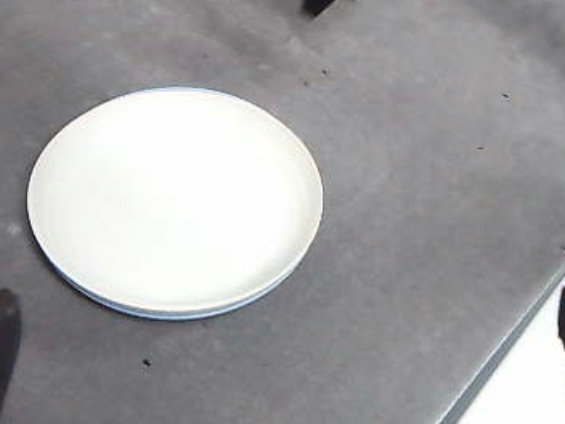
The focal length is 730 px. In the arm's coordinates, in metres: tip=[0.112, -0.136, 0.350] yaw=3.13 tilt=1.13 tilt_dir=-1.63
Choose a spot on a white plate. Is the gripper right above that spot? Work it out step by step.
White plate: pixel (172, 199)
Where the gripper would land: below the picture
Error right in the picture ≈ -0.060 m
Error up in the picture ≈ 0.272 m
Picture right, in the arm's axes = (cos(yaw), sin(yaw)) = (cos(3.13), sin(3.13)) = (-1.000, 0.012)
Picture up, in the arm's axes = (-sin(yaw), cos(yaw)) = (-0.012, -1.000)
Move = error right × picture right + error up × picture up = -0.060 × (-1.000, 0.012) + 0.272 × (-0.012, -1.000) = (0.057, -0.273) m
New position = tip + move = (0.112, -0.136) + (0.057, -0.273) = (0.169, -0.409) m
Length of the move = √(0.057² + (-0.273)²) = 0.279 m
Lined up (within 0.02 m)? 0.279 ≥ 0.02, so no
